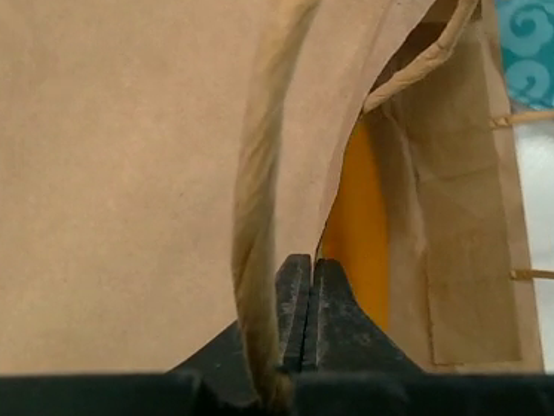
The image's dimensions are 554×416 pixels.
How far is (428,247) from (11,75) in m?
0.201

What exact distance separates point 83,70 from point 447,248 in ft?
0.600

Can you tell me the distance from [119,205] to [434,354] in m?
0.164

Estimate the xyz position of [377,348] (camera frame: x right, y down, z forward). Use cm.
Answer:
(1.5, 2.1, 8.6)

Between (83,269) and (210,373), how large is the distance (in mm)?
152

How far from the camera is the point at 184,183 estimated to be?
0.672ft

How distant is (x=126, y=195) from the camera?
0.216 m

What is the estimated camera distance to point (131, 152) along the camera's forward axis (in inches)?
8.59

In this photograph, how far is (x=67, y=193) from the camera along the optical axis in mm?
227

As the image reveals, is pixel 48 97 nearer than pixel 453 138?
Yes

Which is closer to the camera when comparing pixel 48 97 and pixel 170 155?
pixel 170 155

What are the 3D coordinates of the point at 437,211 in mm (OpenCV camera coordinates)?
(81, 2, 287)

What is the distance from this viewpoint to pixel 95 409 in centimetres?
3.5

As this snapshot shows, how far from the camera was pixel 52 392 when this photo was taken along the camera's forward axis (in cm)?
3.6

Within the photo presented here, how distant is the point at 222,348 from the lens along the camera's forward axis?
0.292 ft

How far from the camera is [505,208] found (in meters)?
0.273

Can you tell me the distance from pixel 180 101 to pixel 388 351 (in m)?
0.149

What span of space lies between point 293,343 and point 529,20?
0.246 meters

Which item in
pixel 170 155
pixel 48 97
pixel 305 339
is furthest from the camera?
pixel 48 97

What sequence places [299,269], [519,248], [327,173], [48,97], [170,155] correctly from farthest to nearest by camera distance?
1. [519,248]
2. [48,97]
3. [170,155]
4. [327,173]
5. [299,269]

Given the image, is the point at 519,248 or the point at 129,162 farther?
the point at 519,248

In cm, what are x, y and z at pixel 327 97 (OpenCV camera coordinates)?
(1.5, -3.2, 17.0)

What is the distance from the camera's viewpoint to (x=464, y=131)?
27.6cm
